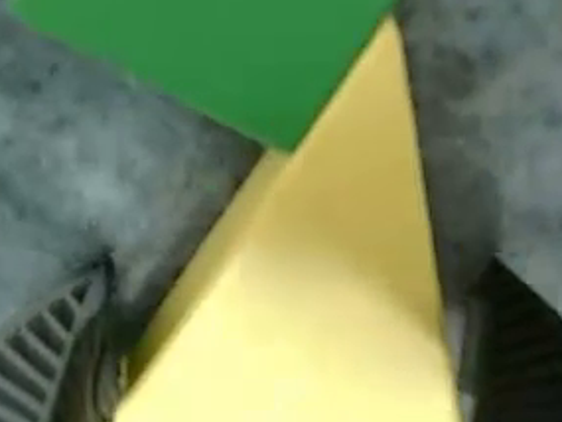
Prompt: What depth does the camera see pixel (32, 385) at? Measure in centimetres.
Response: 9.4 centimetres.

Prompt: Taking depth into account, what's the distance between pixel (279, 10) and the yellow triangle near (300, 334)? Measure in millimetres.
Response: 41 millimetres.

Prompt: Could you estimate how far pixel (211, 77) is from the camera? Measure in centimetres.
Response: 8.7 centimetres.

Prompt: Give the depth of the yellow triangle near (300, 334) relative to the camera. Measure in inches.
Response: 4.2 inches.

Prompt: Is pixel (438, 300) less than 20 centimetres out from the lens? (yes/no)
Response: Yes.

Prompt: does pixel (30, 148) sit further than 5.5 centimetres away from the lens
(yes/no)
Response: Yes.

